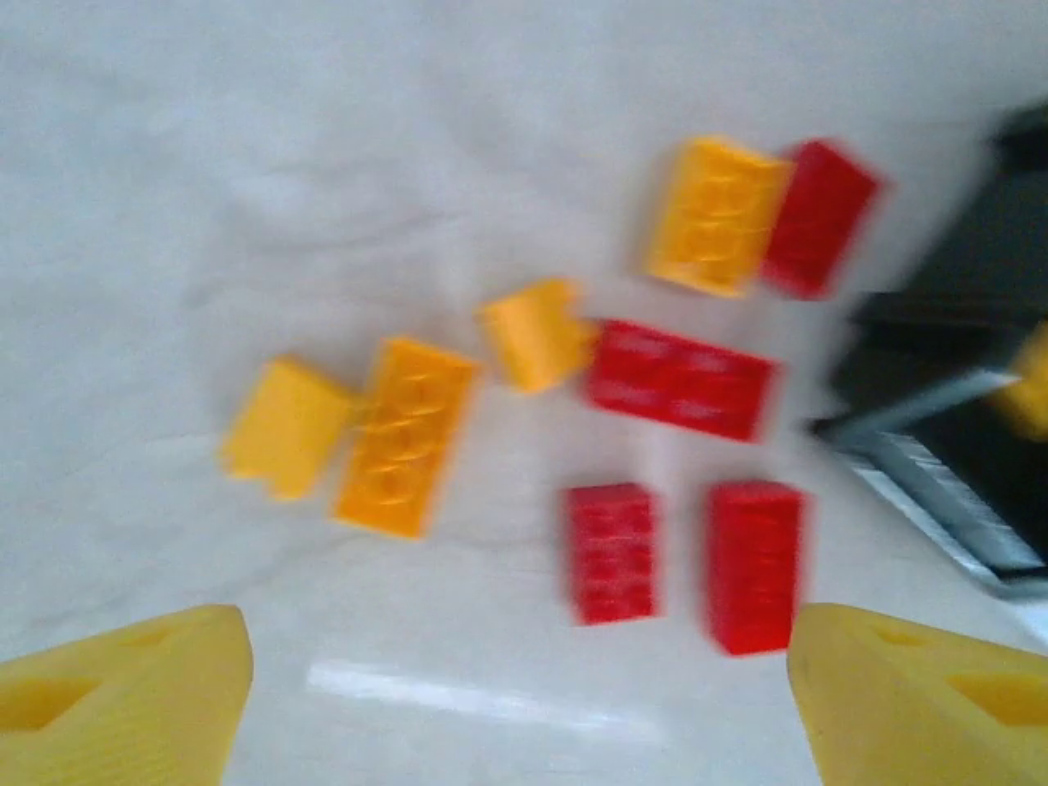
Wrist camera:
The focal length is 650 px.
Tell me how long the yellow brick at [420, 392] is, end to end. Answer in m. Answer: close to 0.063 meters
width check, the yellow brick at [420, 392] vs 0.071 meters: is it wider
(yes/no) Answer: no
